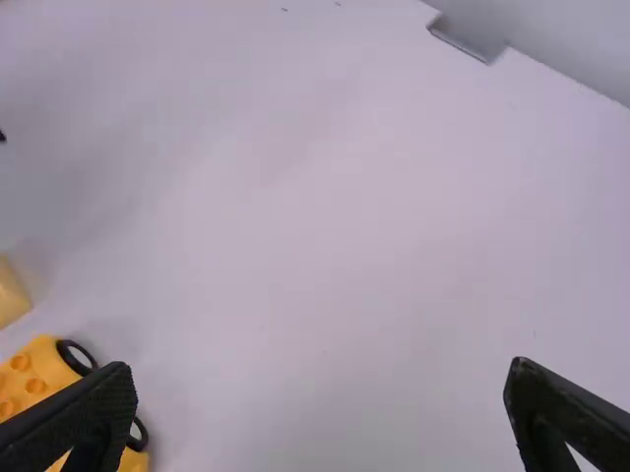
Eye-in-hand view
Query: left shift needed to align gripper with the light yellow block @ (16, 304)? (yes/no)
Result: yes
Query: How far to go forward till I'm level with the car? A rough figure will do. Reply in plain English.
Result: About 3 in.
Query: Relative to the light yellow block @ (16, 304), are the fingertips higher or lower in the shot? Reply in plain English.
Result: The fingertips are lower in the shot.
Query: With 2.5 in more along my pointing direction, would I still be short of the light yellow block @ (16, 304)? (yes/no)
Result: yes
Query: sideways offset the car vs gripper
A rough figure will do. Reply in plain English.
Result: 5 in left to line up with the car.
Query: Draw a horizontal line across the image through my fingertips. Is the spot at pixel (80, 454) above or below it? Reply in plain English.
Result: The spot at pixel (80, 454) appears below the fingertips in the image.
